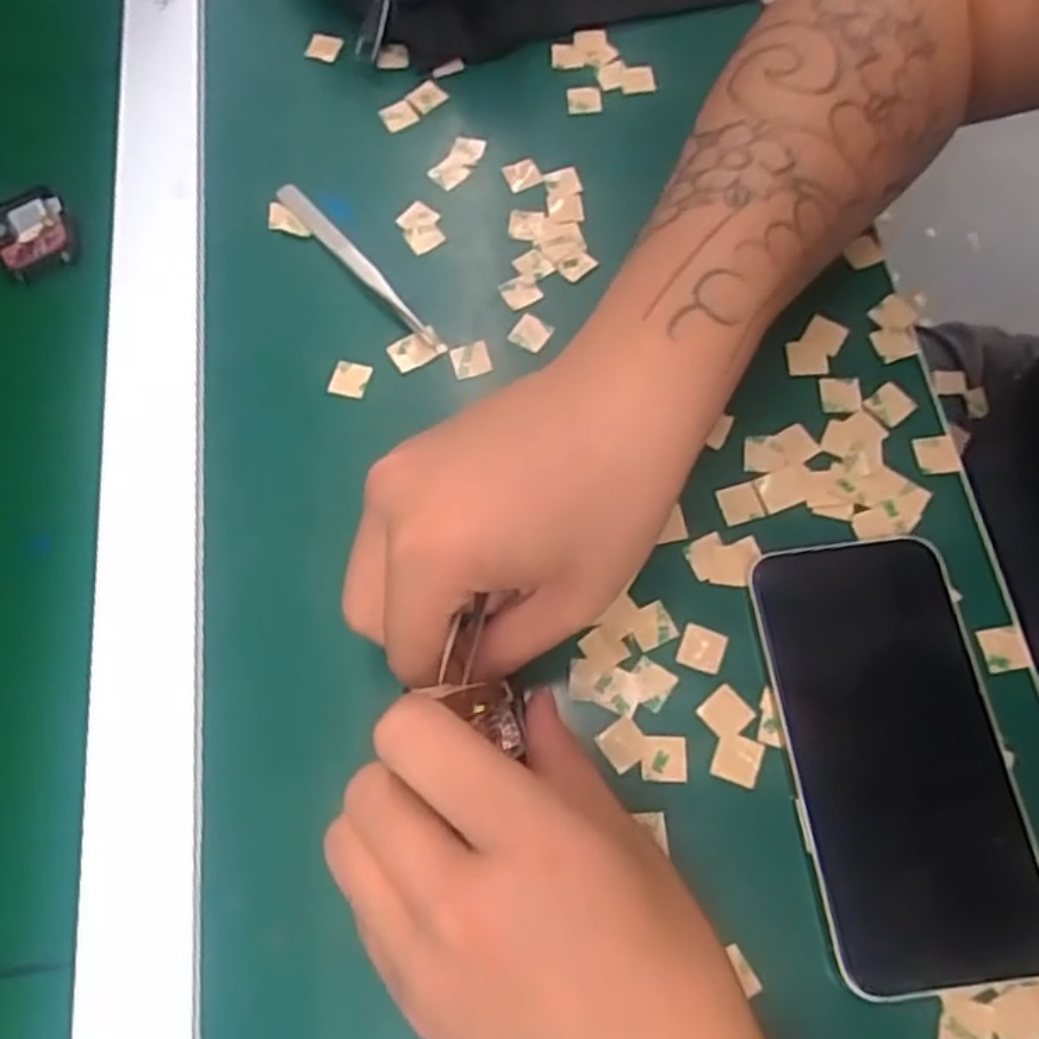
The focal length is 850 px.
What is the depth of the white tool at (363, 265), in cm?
37.1
